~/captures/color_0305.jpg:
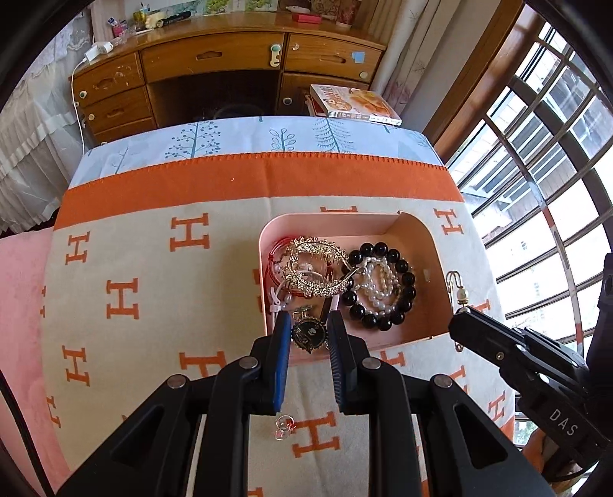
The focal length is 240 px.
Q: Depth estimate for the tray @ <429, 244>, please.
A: around 23 centimetres
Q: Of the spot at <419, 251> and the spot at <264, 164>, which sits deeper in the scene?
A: the spot at <264, 164>
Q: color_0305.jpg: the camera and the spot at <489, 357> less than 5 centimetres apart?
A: no
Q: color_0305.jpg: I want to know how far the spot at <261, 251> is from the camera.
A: around 20 centimetres
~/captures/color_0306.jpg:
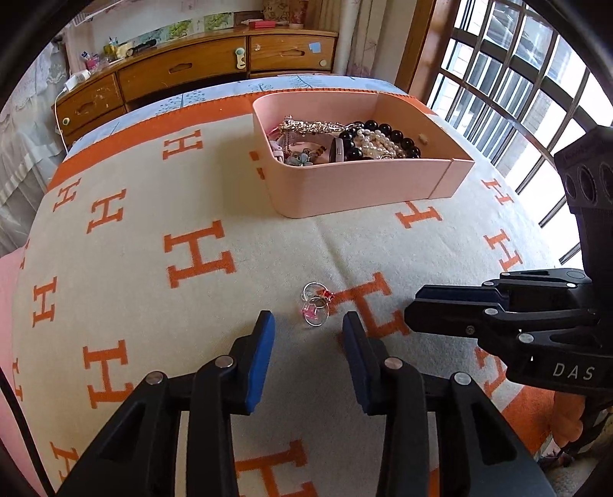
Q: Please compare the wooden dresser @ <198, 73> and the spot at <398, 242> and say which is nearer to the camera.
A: the spot at <398, 242>
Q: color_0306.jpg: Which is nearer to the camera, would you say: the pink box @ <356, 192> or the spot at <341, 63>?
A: the pink box @ <356, 192>
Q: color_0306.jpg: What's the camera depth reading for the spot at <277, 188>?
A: around 15 centimetres
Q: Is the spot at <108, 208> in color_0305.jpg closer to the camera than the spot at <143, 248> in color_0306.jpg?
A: no
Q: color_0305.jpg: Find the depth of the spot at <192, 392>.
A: around 6 centimetres
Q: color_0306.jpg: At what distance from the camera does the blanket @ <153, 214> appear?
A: around 16 centimetres
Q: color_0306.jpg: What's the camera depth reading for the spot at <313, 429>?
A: around 10 centimetres
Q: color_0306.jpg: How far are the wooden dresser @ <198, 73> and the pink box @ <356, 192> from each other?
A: around 87 centimetres
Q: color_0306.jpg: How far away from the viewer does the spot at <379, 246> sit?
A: around 16 centimetres
